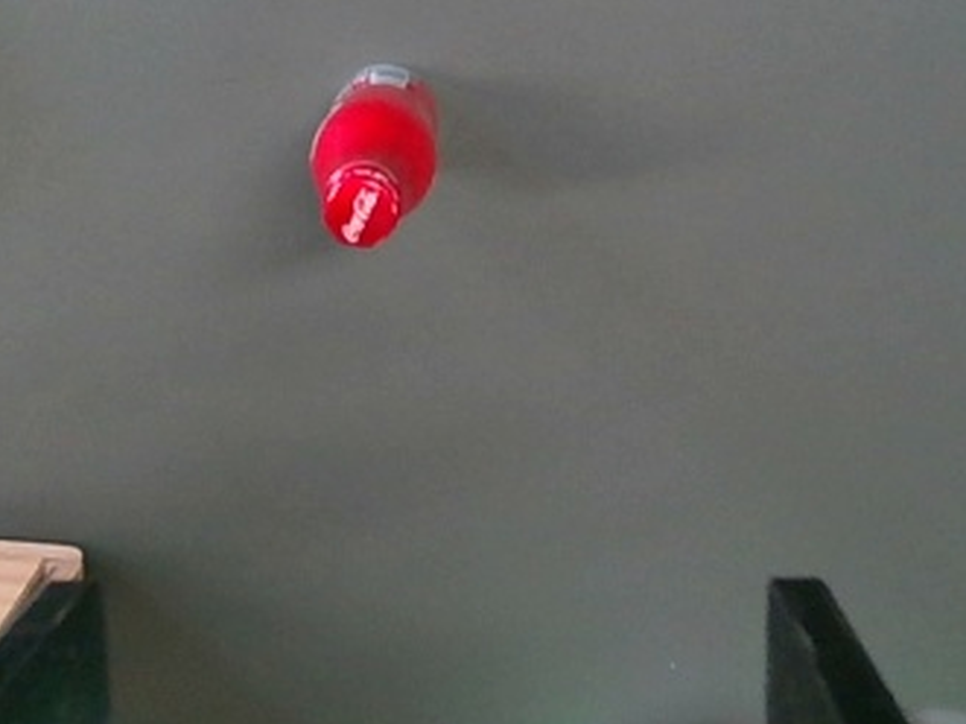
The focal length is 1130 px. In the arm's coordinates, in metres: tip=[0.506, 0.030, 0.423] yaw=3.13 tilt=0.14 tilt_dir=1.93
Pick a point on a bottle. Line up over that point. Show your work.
Bottle: pixel (369, 164)
Spot straight below the gripper: (433, 122)
Gap right in the picture ~ -0.024 m
Gap up in the picture ~ 0.001 m
Picture right, in the arm's axes = (cos(yaw), sin(yaw)) = (cos(3.13), sin(3.13)) = (-1.000, 0.012)
Picture up, in the arm's axes = (-sin(yaw), cos(yaw)) = (-0.012, -1.000)
Move = gap right * picture right + gap up * picture up = -0.024 * (-1.000, 0.012) + 0.001 * (-0.012, -1.000) = (0.024, -0.001) m
New position = tip + move = (0.506, 0.030) + (0.024, -0.001) = (0.530, 0.029) m
Length of the move = sqrt(0.024**2 + (-0.001)**2) = 0.024 m
Lined up before moving (within 0.02 m)? 0.024 >= 0.02, so no
